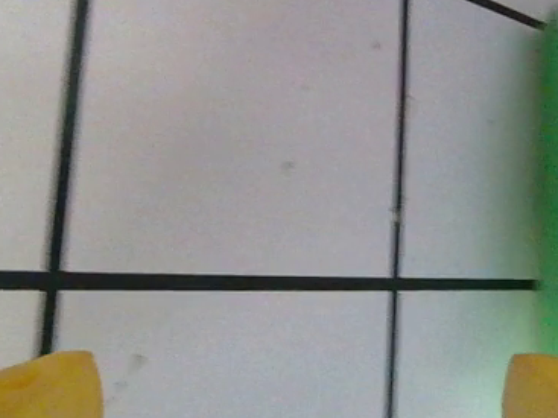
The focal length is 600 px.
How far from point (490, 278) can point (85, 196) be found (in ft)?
0.461

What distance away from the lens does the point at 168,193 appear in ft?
0.473

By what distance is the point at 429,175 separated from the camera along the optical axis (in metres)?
0.193

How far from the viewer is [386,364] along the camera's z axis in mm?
182

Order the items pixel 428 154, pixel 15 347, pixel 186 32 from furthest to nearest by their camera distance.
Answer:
pixel 428 154 → pixel 186 32 → pixel 15 347

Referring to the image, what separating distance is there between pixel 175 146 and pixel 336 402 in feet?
0.277

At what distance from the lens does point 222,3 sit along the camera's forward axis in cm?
15.2

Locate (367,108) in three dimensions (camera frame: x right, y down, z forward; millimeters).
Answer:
(26, -30, 179)

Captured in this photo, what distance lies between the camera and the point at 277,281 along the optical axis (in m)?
0.161

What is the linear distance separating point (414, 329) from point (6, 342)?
0.116m

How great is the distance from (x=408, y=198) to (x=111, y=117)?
0.095 m

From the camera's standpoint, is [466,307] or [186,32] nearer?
[186,32]

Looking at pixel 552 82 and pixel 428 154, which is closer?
pixel 428 154

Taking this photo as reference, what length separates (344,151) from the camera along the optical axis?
174 millimetres

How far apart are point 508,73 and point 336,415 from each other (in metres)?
0.135

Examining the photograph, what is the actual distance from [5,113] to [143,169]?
3.2 cm

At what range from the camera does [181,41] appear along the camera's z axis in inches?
5.75

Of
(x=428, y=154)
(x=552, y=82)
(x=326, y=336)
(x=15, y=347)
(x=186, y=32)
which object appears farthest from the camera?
(x=552, y=82)

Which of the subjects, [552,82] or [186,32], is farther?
[552,82]

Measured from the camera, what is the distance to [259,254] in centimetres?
15.8

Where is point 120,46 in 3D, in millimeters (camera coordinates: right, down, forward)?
(-37, -38, 138)

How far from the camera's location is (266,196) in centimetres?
15.9

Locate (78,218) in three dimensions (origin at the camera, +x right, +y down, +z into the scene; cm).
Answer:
(-4.4, 0.2, 13.3)
